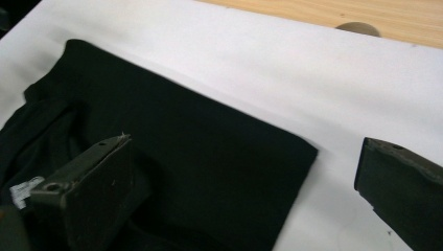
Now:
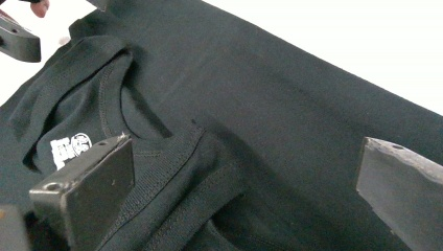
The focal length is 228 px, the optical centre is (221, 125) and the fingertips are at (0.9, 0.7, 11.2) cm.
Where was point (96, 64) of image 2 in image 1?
[46, 122]
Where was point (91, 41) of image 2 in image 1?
[41, 104]
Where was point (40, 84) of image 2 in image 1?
[0, 144]
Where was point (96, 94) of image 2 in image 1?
[48, 145]
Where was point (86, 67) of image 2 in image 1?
[37, 125]
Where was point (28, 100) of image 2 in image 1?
out of view
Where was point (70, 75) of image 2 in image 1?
[25, 134]
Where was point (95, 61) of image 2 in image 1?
[45, 119]
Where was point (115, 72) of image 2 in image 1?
[62, 126]
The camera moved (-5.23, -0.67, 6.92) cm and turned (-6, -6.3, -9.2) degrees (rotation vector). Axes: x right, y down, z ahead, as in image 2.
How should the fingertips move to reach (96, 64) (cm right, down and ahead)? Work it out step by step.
In image 1: (46, 122)
Lens distortion: small, but there's too little parallax to triangulate reliably
Estimated depth ≈ 20.2 cm
Right of the camera = (x − centre x) × depth / focal length = (96 − 221) × 20.2 / 228 = -11.1 cm
Down from the camera = (y − centre y) × depth / focal length = (64 − 125) × 20.2 / 228 = -5.4 cm
From the fingertips = (right, down, depth) − fingertips = (-11.1, -5.4, 20.2) − (0.9, 0.7, 11.2) = (-12.0, -6.1, 9.0) cm
Between the fingers? no
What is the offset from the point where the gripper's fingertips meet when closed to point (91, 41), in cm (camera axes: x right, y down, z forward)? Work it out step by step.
In image 1: (41, 104)
Lens distortion: small
Corrected for the turn = (41, 104) rotated by (6, 6.3, 9.2) degrees = (82, 57)
Shift in y = 57 − 41 = 16 px
Pixels from centre = 57 − 125 = -68 px
Depth = (focal length × move down − pixels from centre × move ahead) / shift = (228 × (-0.67) − (-68) × 6.92) / 16 = (-152.76 − (-470.56)) / 16 = 317.8 / 16 = 19.9 cm
Right of the camera ≈ -11.5 cm
Down from the camera ≈ -7.4 cm
From the fingertips = (right, down, depth) − fingertips = (-11.5, -7.4, 19.9) − (0.9, 0.7, 11.2) = (-12.4, -8.1, 8.7) cm
Between the fingers? no
